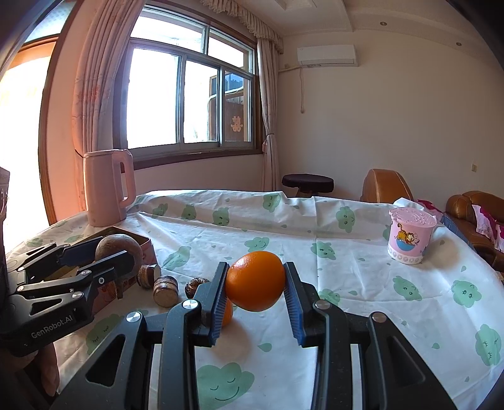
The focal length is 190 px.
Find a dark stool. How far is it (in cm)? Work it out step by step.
Position in the image: (308, 184)
Edge pixels: (284, 185), (333, 185)
Size in the image = 333 − 284 = 49 px
Actual size ≈ 53.8 cm
Distance = focal length × actual size ÷ size in the image = 190 × 53.8 ÷ 49 = 208.6 cm
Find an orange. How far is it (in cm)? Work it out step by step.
Position in the image: (256, 278)
Edge pixels: (225, 281), (284, 281)
Size in the image = 284 − 225 = 59 px
Actual size ≈ 3.2 cm
Distance = focal length × actual size ÷ size in the image = 190 × 3.2 ÷ 59 = 10.3 cm
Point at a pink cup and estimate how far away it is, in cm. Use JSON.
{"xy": [412, 228], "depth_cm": 24.5}
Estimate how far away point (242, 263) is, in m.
0.105
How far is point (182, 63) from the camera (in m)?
1.189
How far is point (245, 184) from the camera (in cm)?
219.0
